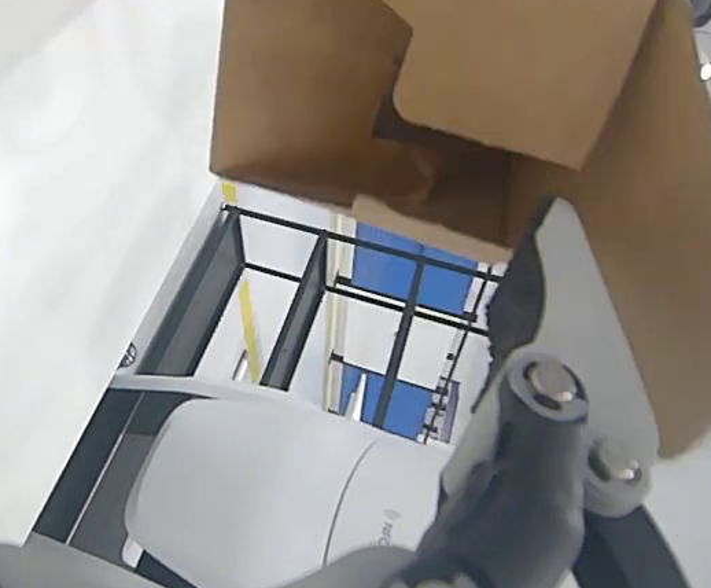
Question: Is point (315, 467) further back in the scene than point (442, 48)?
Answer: yes

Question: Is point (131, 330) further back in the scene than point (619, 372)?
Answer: yes

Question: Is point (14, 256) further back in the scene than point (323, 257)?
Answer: no

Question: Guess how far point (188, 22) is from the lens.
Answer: 381 millimeters

